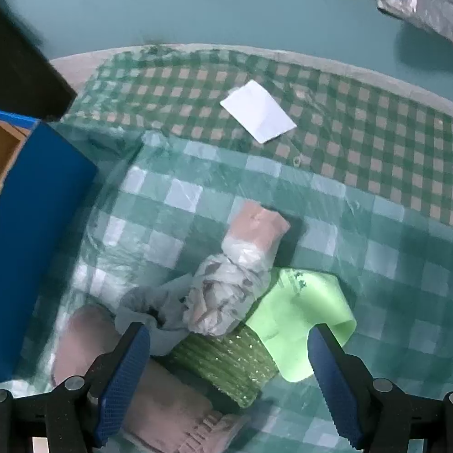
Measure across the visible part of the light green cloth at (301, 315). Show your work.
Actual span ≈ 7.9 cm
Endpoints: (262, 343), (340, 289)
Apparent span = √((340 - 262)² + (343 - 289)²) = 95 px
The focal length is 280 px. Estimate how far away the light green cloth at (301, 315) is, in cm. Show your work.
Depth = focal length × actual span / apparent span = 280 × 7.9 / 95 = 23.3 cm
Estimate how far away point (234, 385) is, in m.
0.226
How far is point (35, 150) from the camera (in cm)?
20.0
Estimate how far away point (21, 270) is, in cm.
24.3
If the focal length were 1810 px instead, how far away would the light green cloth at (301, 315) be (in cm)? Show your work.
Depth = focal length × actual span / apparent span = 1810 × 7.9 / 95 = 150.5 cm
